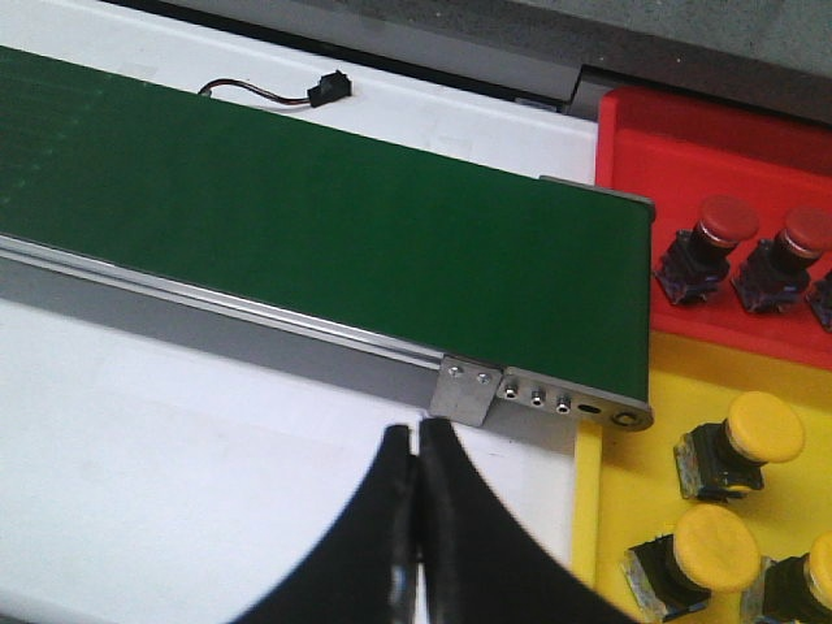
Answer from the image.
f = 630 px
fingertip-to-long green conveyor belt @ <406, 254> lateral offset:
Left 0.005 meters
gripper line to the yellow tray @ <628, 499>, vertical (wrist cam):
Down 0.172 meters
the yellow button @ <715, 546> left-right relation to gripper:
Right
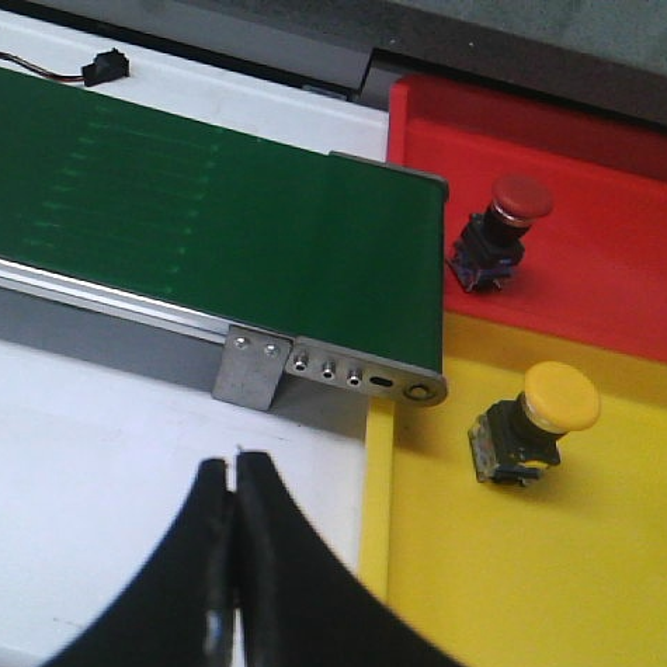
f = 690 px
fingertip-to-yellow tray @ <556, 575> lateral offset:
Right 0.167 meters
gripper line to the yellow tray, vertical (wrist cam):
Down 0.177 meters
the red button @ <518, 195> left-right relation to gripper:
Right
